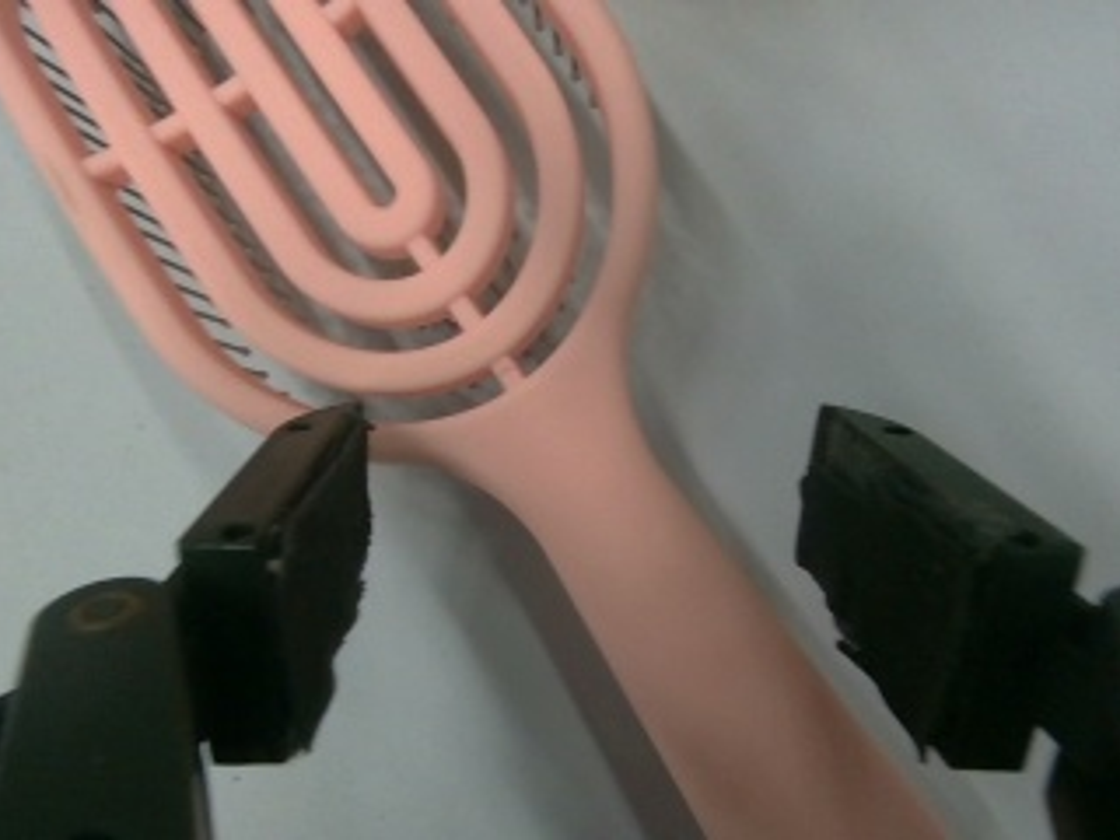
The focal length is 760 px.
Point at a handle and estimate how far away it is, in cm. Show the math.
Pixel: (782, 771)
Edges: (624, 684), (757, 588)
Apparent span = √((757 - 624)² + (684 - 588)²) = 164 px
Actual span ≈ 2.1 cm
Depth = focal length · actual span / apparent span = 760 · 2.1 / 164 = 9.7 cm
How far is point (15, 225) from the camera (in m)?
0.132
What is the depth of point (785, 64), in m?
0.133
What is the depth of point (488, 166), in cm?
8.7
